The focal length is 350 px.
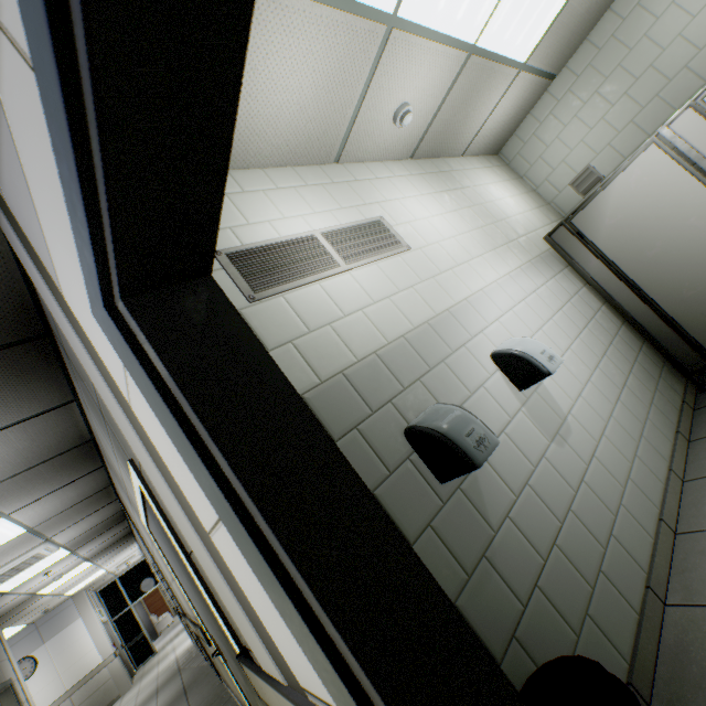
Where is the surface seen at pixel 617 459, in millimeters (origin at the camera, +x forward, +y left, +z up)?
(2236, -1674, -674)

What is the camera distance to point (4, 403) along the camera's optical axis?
2518 mm

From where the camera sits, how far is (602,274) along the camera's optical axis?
332 cm

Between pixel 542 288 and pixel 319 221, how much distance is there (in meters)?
2.06

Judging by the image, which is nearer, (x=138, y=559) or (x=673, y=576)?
(x=673, y=576)

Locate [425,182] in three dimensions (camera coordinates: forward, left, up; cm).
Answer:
(323, -66, 156)

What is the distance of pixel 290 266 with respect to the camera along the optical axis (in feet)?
6.29

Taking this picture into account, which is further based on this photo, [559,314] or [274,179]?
[559,314]

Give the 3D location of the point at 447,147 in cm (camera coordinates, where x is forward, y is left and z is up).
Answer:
(362, -97, 211)

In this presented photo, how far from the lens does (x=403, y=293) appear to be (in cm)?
222

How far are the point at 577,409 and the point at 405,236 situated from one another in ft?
5.49

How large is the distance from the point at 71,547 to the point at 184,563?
6840 millimetres

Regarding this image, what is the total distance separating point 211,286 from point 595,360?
3.00 metres

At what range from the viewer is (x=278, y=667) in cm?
100

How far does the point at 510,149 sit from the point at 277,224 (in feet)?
12.8

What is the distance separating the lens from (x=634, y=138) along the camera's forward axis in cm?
370

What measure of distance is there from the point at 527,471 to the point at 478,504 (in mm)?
427

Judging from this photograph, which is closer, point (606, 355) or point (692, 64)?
point (606, 355)

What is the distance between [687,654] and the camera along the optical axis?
4.91ft

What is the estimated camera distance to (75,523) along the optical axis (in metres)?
5.66

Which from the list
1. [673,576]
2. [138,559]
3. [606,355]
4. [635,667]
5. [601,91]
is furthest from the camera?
[138,559]

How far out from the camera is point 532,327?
2664 mm

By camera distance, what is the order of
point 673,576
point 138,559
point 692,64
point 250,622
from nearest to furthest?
point 250,622, point 673,576, point 692,64, point 138,559
